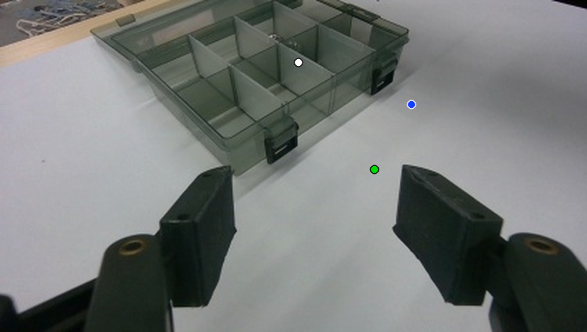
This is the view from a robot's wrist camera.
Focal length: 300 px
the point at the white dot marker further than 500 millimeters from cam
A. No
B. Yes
A. No

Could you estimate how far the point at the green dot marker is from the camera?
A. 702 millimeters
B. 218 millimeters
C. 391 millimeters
B. 218 millimeters

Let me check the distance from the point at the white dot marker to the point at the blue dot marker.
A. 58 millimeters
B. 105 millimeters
B. 105 millimeters

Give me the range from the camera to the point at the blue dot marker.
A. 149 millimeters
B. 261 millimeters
B. 261 millimeters

